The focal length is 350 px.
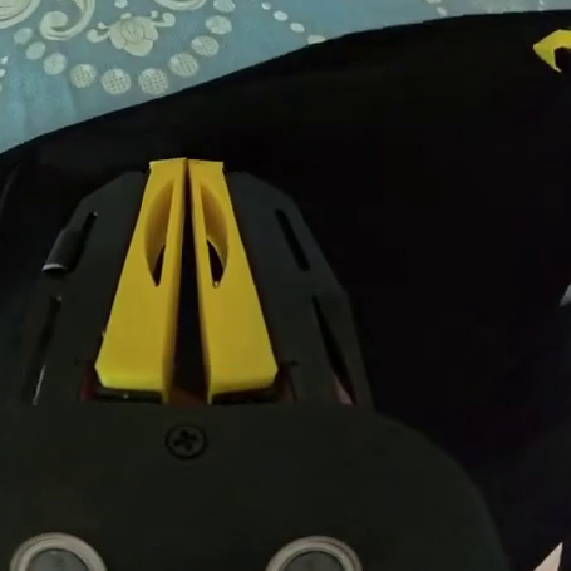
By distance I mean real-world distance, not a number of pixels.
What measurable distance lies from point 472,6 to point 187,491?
370 millimetres

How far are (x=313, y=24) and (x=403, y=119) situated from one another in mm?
84

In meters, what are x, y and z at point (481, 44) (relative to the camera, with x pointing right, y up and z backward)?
(0.174, 0.173, -0.226)

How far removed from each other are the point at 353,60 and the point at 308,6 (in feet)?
0.164

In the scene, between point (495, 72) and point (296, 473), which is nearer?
point (296, 473)

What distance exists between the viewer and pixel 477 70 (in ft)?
0.724

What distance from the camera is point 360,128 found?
0.623 ft

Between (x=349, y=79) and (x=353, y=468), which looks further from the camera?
(x=349, y=79)

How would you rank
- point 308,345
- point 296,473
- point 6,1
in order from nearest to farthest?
point 296,473
point 308,345
point 6,1

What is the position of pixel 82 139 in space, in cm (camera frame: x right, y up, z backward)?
(-10.0, 6.9, -14.4)

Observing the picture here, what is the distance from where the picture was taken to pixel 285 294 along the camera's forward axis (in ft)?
0.277

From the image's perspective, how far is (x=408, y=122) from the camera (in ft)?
0.650

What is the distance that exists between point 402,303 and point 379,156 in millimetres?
82

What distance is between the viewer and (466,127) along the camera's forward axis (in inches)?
8.36

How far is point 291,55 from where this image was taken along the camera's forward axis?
17.9 centimetres

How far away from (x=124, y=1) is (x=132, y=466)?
235 mm

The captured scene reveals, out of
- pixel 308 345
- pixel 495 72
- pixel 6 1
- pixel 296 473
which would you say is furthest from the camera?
pixel 495 72

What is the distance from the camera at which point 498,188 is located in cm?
21.7

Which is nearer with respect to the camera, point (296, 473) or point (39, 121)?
point (296, 473)

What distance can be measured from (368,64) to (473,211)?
11.3 cm

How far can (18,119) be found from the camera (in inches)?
5.35

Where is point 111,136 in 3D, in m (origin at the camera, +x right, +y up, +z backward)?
(-0.086, 0.072, -0.150)

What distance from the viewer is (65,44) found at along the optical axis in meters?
0.142
